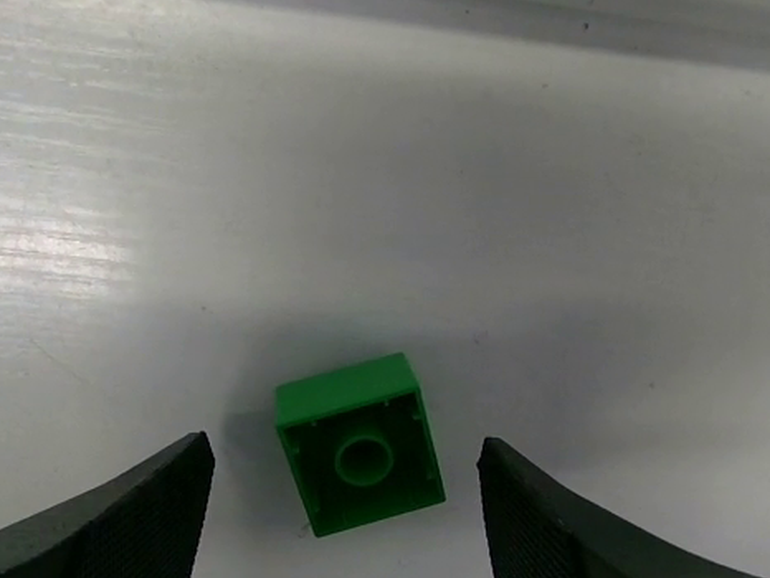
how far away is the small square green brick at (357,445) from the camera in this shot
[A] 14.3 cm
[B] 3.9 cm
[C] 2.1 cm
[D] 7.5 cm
[A]

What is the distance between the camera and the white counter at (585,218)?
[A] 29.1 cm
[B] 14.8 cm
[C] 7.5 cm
[B]

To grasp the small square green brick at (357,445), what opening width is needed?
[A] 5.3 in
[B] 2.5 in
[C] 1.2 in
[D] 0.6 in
[C]

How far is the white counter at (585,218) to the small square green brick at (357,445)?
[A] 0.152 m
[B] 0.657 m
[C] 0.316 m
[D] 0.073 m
[D]

